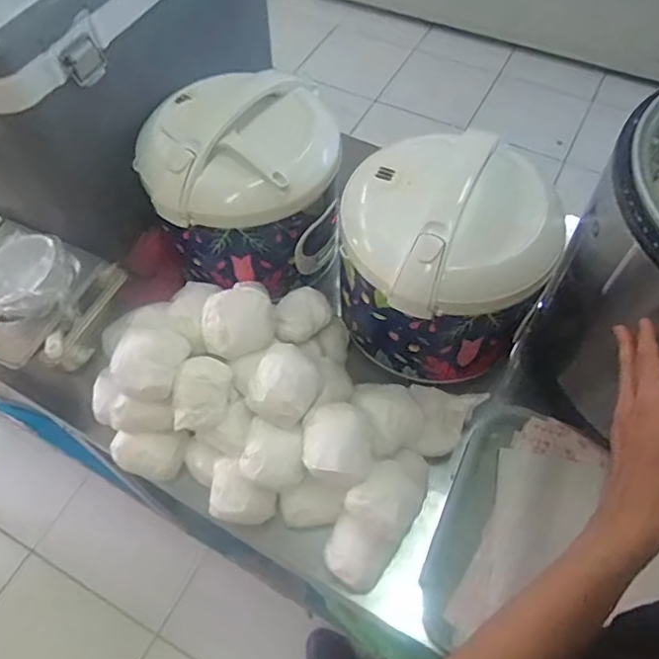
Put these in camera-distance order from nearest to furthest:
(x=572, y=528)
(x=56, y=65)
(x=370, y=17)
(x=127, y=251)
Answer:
(x=56, y=65)
(x=572, y=528)
(x=127, y=251)
(x=370, y=17)

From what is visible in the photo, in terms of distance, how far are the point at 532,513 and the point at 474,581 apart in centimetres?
10.8

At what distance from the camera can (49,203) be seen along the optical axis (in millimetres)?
736

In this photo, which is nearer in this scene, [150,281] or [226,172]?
[226,172]

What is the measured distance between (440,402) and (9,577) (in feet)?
4.370

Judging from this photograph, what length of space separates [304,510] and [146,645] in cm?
100.8

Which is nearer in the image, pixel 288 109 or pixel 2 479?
pixel 288 109

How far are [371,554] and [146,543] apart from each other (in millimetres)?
1213

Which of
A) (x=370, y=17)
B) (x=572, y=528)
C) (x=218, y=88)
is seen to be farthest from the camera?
(x=370, y=17)

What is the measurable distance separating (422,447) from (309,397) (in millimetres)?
163

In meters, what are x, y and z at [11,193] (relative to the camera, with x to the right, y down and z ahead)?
(-0.406, -0.174, 0.726)

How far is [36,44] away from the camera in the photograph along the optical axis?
556 mm

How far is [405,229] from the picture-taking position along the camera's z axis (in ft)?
2.119

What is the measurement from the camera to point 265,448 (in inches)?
24.38

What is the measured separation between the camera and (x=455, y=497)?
666 mm

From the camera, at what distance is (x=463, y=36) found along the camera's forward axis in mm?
2596

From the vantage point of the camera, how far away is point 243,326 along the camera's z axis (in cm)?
63.1

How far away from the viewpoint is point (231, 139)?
0.654 m

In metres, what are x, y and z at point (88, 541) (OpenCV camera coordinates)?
(-0.649, 0.571, 1.543)

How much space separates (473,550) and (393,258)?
340 mm

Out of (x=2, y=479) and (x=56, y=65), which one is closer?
(x=56, y=65)

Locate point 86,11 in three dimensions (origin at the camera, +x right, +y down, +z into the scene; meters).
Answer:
(-0.256, -0.336, 0.596)

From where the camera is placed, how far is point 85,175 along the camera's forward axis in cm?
74.9
